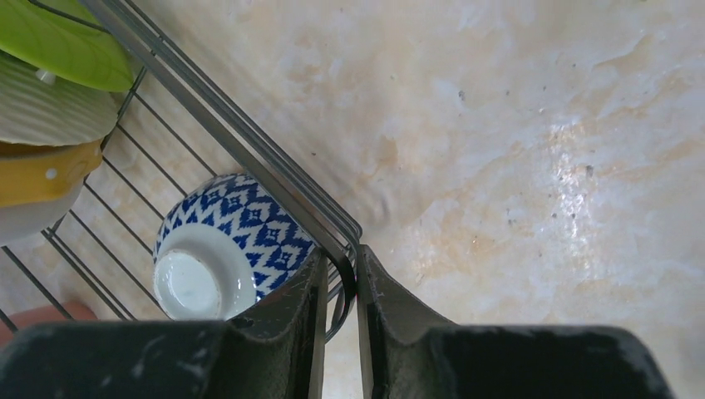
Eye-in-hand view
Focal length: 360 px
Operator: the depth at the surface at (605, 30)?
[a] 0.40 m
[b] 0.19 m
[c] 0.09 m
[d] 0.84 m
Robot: [b] 0.19 m
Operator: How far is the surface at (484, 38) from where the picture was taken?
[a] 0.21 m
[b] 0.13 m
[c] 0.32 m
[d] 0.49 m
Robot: [a] 0.21 m
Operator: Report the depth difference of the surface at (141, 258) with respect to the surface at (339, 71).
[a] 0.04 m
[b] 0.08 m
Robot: [b] 0.08 m
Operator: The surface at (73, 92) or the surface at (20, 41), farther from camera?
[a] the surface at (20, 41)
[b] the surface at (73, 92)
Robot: [b] the surface at (73, 92)
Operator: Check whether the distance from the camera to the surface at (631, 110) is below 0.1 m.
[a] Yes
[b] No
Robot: [b] No
